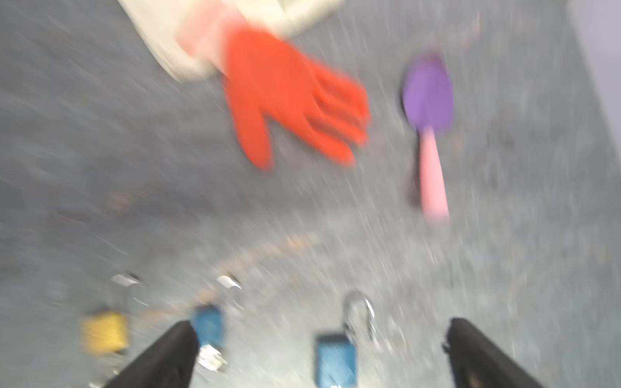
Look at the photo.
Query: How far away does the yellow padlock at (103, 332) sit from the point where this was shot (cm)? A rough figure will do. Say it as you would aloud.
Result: Twenty-one centimetres.
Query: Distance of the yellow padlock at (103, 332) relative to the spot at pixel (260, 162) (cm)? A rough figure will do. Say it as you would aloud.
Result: Eighteen centimetres.
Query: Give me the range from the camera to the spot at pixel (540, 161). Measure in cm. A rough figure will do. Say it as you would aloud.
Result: Thirty-seven centimetres.
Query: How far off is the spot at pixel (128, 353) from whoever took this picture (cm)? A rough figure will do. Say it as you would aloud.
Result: Twenty-two centimetres.
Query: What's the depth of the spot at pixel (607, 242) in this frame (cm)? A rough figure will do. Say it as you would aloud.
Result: Thirty-seven centimetres.
